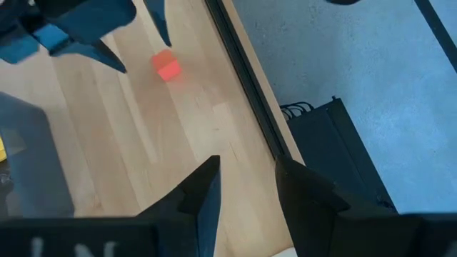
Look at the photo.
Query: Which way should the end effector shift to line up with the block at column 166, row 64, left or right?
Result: left
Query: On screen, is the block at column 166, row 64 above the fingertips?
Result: yes
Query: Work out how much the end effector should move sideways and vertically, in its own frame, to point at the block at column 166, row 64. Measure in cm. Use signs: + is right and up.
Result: -9.4, 2.7
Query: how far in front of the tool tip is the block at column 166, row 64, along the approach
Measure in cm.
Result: 21.9
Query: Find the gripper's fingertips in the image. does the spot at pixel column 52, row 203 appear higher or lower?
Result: lower
